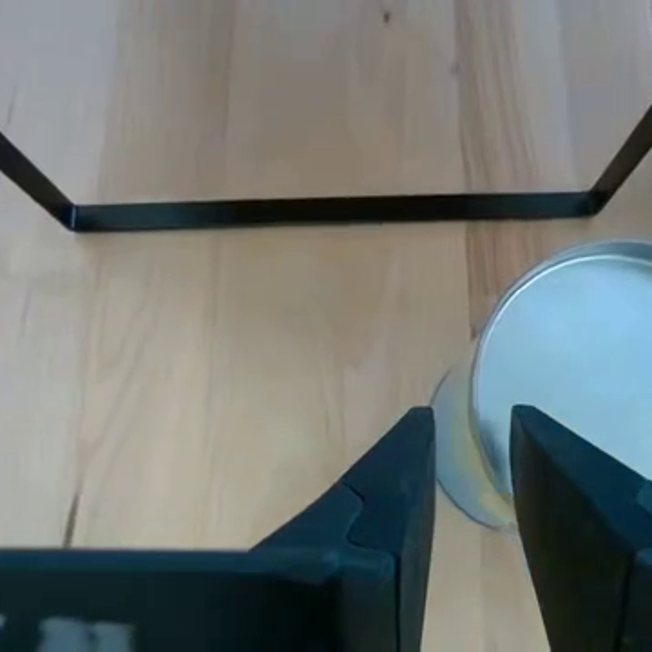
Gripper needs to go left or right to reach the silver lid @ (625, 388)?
Compared with the jaws, the silver lid @ (625, 388) is off to the right.

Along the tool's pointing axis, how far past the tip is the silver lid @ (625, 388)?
The along-axis distance from the fingertips to the silver lid @ (625, 388) works out to 1.6 centimeters.

